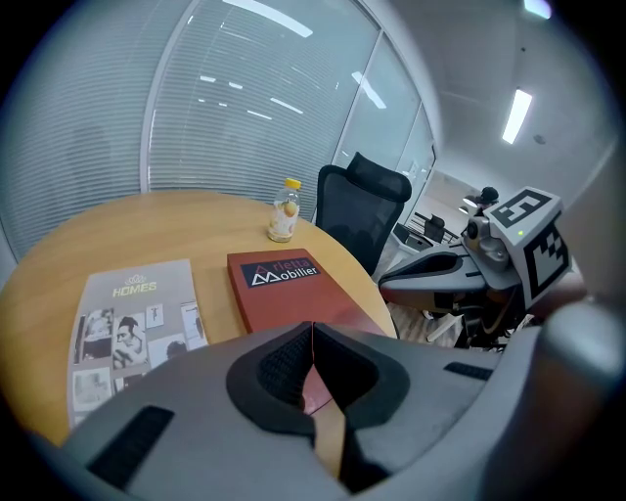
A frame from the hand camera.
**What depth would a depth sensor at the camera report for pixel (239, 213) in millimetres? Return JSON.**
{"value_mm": 488}

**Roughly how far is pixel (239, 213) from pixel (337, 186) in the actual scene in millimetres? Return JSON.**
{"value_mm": 456}

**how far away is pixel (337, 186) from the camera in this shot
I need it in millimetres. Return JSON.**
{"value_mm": 665}

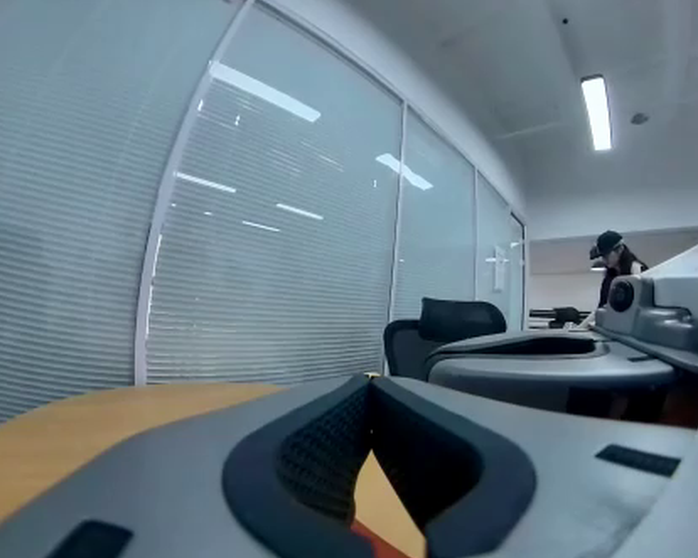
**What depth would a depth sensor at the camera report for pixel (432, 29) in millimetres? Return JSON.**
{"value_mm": 1636}

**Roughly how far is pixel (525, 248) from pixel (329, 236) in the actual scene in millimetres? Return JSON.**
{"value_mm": 3340}

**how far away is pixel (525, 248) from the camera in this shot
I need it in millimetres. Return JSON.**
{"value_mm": 3172}

